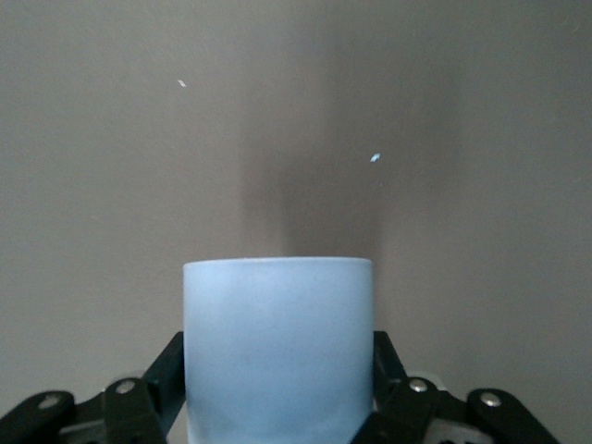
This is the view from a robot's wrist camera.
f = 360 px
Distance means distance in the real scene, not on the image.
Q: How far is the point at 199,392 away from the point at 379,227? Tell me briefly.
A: I get 18.4cm.
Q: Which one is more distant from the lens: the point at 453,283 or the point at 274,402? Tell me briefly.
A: The point at 453,283 is the more distant one.
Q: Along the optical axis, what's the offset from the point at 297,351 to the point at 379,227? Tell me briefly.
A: Roughly 16.0cm farther from the camera.
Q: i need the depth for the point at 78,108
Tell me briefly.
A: Approximately 24.7cm.
